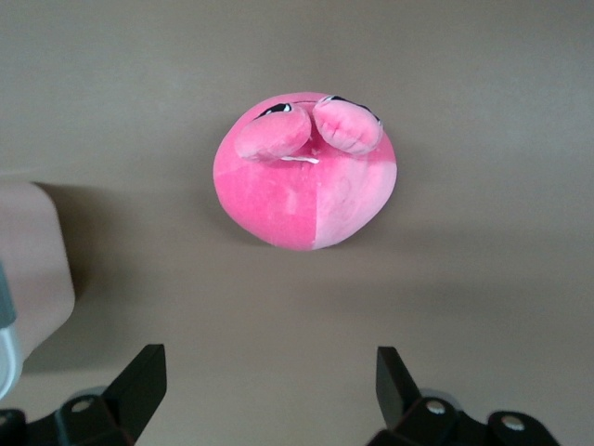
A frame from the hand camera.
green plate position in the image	Green plate not visible.
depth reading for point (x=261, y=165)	31 centimetres.
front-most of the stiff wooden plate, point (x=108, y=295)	No stiff wooden plate visible.
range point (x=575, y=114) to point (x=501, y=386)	37 centimetres.
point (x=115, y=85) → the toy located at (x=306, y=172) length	28 centimetres.
